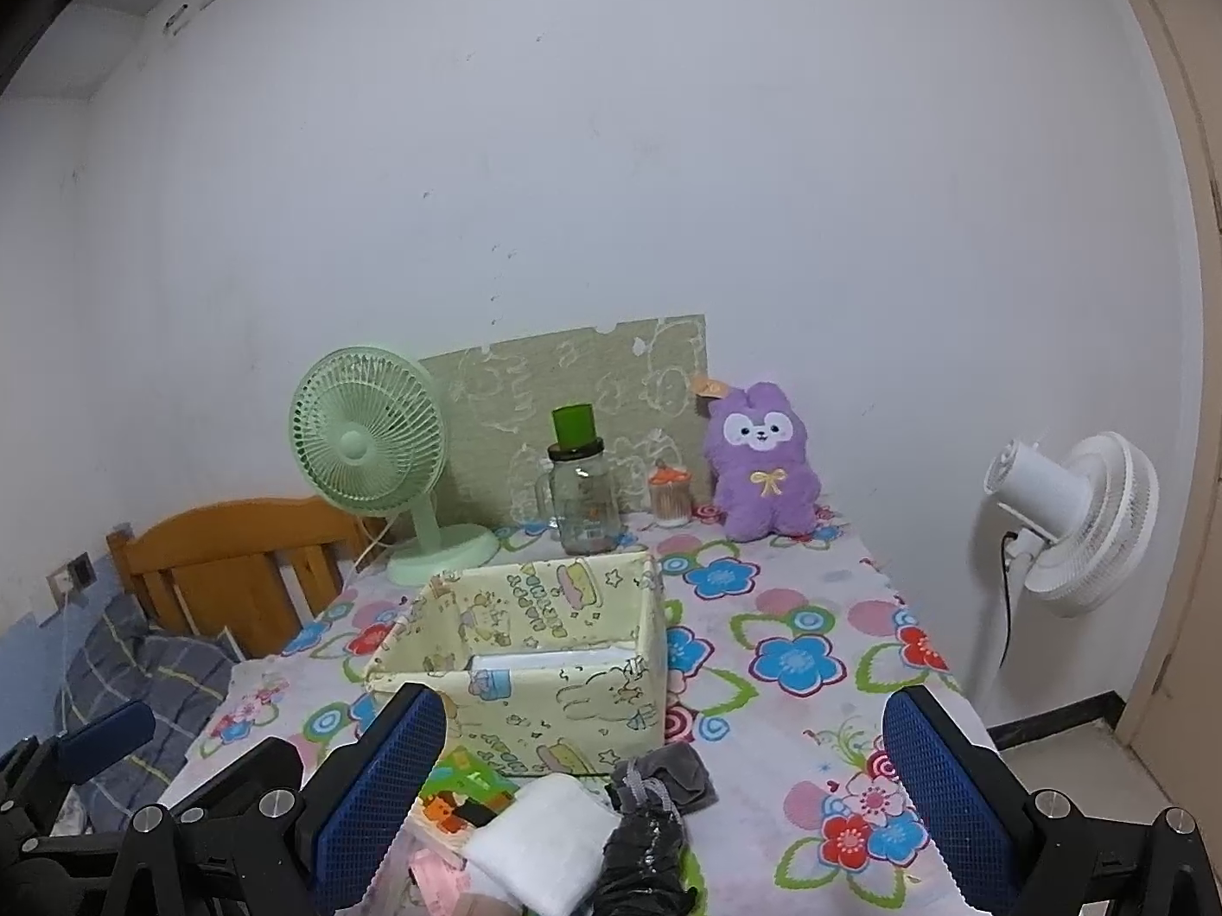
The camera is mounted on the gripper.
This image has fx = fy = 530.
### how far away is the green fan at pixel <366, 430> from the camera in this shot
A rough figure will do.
about 53 centimetres

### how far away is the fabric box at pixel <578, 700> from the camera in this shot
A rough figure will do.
about 31 centimetres

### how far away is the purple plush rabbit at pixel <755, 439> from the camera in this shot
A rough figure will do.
about 67 centimetres

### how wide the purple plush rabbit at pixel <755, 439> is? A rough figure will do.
about 12 centimetres

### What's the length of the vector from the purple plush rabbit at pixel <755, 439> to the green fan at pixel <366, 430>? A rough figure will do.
about 48 centimetres

